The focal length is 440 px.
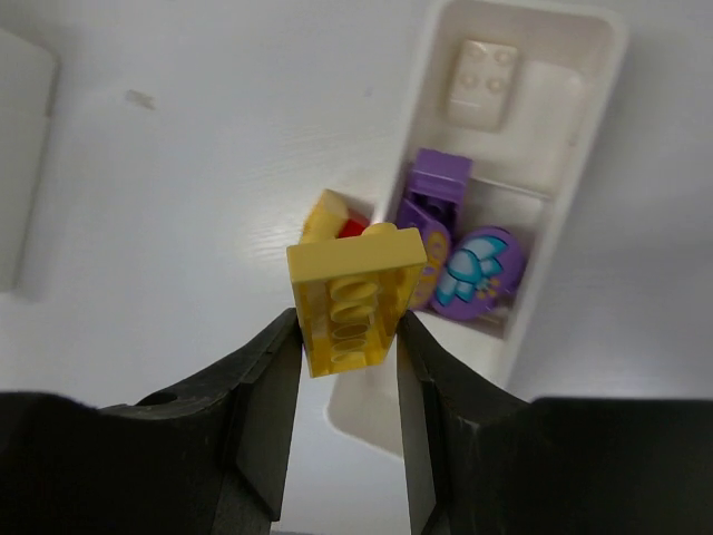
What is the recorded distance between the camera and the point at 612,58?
206 millimetres

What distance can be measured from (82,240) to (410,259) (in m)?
0.412

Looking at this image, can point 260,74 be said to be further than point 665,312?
Yes

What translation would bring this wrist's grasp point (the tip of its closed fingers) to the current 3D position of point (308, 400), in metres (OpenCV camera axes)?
(-0.041, 0.090, 0.201)

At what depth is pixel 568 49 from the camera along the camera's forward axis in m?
0.239

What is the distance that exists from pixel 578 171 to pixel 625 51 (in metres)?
0.102

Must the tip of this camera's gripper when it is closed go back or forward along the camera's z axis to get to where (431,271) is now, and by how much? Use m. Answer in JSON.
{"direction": "forward", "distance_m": 0.101}

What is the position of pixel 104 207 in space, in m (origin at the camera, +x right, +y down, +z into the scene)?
(-0.238, -0.051, 0.393)

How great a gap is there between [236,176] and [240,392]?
0.295m

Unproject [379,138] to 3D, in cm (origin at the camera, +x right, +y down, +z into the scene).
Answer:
(0.9, -8.9, 30.8)

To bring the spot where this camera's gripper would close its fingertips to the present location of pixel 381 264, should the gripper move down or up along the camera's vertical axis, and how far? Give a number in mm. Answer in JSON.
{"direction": "up", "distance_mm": 19}

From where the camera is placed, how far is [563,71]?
264mm

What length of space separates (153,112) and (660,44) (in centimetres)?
36.8

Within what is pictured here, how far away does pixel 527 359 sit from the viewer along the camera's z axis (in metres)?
0.294

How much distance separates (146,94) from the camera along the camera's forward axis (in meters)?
0.365

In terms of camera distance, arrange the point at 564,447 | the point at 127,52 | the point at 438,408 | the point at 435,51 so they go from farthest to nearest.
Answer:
the point at 127,52
the point at 435,51
the point at 438,408
the point at 564,447

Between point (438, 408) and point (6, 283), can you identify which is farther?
point (6, 283)

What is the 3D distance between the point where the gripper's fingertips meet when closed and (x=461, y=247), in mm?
134

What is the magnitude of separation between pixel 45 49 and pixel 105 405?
0.335 metres

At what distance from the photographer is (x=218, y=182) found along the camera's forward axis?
1.157 ft

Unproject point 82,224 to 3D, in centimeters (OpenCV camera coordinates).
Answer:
(-26.4, -3.7, 40.3)

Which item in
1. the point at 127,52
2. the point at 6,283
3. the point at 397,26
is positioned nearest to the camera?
the point at 397,26

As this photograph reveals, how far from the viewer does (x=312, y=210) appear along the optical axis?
29.9cm

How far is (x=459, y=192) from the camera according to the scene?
24.2 centimetres

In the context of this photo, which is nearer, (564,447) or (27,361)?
(564,447)

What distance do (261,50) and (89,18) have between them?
0.174 metres

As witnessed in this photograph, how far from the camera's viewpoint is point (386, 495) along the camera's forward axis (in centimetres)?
33.9
